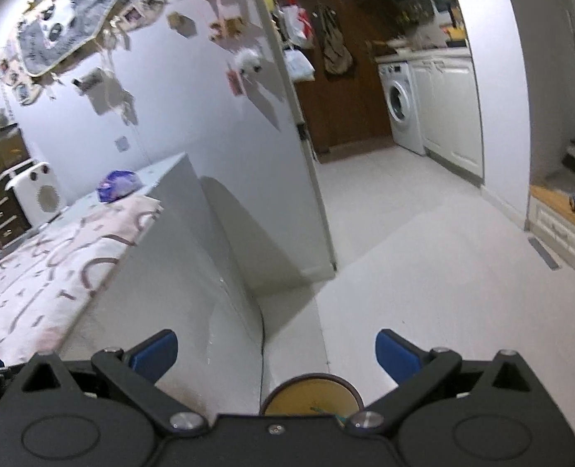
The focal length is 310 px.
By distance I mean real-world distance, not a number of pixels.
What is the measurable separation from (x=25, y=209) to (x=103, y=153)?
410 mm

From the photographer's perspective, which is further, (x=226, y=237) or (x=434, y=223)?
(x=434, y=223)

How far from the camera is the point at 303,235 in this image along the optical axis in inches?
52.52

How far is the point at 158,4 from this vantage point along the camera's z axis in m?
0.84

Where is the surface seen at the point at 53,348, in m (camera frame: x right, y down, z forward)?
(-0.270, 0.127, 0.262)

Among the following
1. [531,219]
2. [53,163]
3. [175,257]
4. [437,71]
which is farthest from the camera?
[437,71]

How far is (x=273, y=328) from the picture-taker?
1.24 m

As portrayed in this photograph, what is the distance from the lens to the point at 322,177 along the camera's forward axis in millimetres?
2641

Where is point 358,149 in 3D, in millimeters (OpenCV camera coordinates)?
(744, -885, 3092)

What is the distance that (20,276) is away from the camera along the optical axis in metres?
0.50

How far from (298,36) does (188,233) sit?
7.994ft

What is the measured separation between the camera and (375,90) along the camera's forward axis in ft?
9.64

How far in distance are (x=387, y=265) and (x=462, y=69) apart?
1.26 m

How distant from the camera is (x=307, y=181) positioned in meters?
1.23

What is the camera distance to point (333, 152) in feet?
10.61

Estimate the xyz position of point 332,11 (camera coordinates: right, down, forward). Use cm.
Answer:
(47.5, -228.7, 254.3)

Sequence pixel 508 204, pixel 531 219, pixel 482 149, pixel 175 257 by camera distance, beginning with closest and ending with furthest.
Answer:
pixel 175 257 → pixel 531 219 → pixel 508 204 → pixel 482 149

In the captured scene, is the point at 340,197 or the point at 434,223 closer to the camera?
the point at 434,223

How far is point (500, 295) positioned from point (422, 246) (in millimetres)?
499

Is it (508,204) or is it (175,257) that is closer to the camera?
(175,257)

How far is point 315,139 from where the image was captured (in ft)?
10.43

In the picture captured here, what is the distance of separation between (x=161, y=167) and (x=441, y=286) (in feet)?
3.80

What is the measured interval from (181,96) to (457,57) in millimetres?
1544
